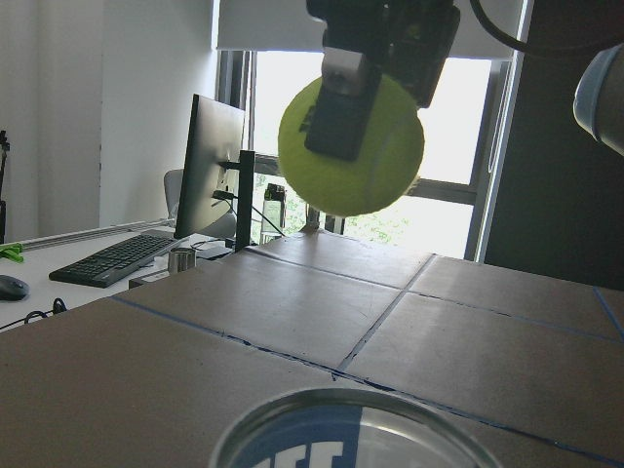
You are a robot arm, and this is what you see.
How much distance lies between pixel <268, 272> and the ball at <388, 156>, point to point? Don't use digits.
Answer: Seventy-nine centimetres
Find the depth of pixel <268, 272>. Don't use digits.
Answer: Ninety-six centimetres
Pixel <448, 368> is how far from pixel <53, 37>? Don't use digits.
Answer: Two hundred forty-one centimetres
